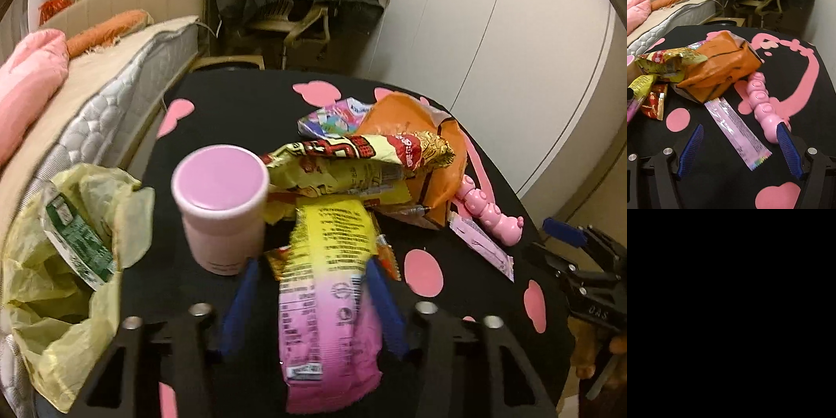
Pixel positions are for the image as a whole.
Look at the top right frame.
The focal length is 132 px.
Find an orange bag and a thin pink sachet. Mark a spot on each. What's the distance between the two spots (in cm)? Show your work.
Orange bag: pixel (718, 69), depth ≈ 19.0 cm
Thin pink sachet: pixel (737, 132), depth ≈ 17.3 cm
Gap across the image ≈ 9.1 cm
Depth gap = 19.0 - 17.3 = 1.7 cm
Total distance = √(gap across the image² + depth gap²) = √(9.1² + 1.7²) = 9.3 cm
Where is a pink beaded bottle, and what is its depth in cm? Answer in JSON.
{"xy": [762, 106], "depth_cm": 19.0}
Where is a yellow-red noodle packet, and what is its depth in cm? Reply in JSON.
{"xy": [669, 65], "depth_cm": 18.5}
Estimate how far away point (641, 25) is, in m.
0.59
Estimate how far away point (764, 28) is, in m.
1.35
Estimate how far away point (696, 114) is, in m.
0.20
